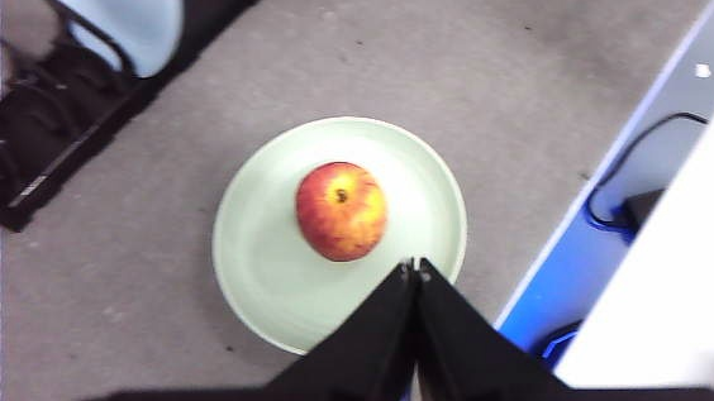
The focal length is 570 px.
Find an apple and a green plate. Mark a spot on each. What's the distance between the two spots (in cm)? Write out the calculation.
Apple: pixel (342, 211), depth ~ 41.4 cm
Green plate: pixel (291, 294), depth ~ 45.9 cm
Offset across the image ~ 8.3 cm
Depth offset = 45.9 - 41.4 = 4.5 cm
Straight-line distance = sqrt(offset across the image**2 + depth offset**2) = sqrt(8.3**2 + 4.5**2) = 9.4 cm
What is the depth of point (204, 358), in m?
0.45
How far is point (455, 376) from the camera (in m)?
0.08
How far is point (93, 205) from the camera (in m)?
0.51
